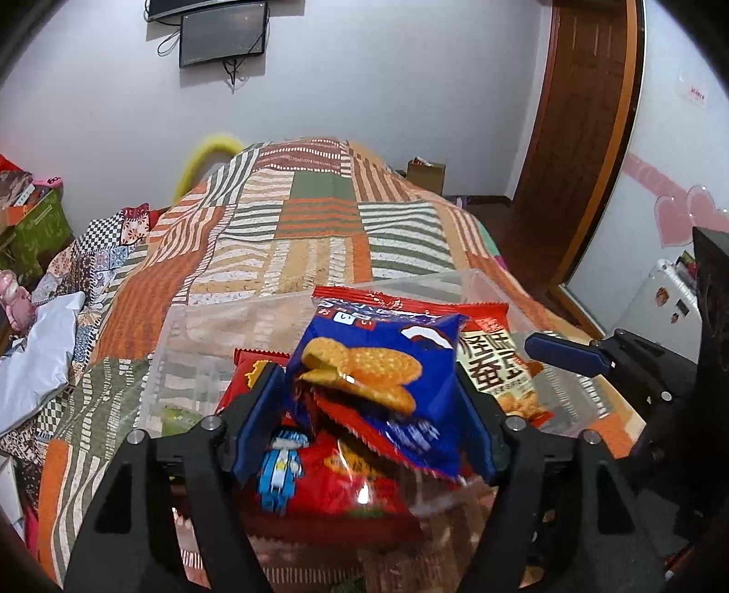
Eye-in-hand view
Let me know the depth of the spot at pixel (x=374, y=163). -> 64.9 cm
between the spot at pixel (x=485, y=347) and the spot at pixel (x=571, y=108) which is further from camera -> the spot at pixel (x=571, y=108)
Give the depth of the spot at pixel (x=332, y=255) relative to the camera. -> 29.5 cm
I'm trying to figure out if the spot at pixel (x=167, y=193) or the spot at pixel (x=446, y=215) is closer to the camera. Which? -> the spot at pixel (x=446, y=215)
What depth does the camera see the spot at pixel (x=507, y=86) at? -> 133.2 cm
